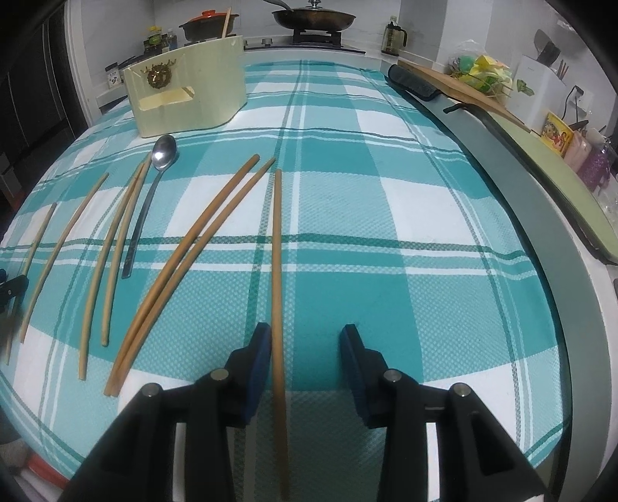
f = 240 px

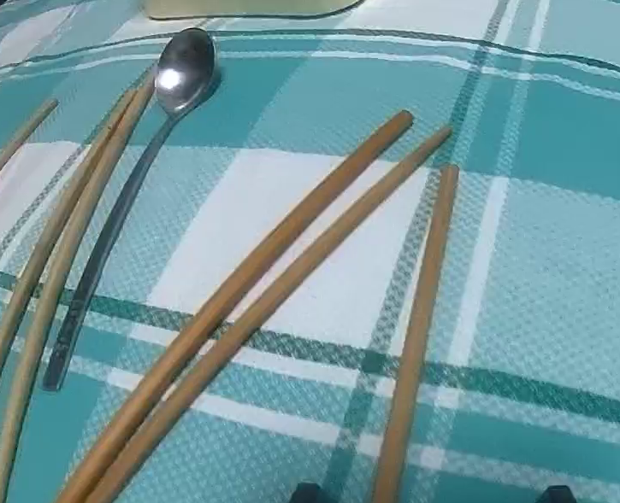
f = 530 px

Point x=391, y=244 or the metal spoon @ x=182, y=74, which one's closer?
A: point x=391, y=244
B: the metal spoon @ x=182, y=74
A
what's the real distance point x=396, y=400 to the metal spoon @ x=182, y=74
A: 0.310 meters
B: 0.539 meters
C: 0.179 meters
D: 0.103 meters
C
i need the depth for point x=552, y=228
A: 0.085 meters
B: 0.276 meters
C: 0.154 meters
C
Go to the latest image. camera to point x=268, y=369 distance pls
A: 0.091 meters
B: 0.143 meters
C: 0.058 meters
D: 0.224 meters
B
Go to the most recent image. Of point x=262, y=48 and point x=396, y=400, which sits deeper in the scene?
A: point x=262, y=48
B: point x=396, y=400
A
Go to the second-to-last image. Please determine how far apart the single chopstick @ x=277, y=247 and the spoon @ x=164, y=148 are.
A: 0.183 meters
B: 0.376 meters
A
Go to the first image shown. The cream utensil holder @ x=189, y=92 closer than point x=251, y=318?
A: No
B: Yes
A
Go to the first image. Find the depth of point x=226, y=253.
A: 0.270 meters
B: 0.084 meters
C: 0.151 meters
C
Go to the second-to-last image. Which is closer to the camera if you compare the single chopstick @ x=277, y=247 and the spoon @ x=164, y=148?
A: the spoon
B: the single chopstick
B
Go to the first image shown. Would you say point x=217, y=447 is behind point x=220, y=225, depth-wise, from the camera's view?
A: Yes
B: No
B
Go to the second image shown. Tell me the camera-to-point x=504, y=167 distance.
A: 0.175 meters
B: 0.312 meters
A
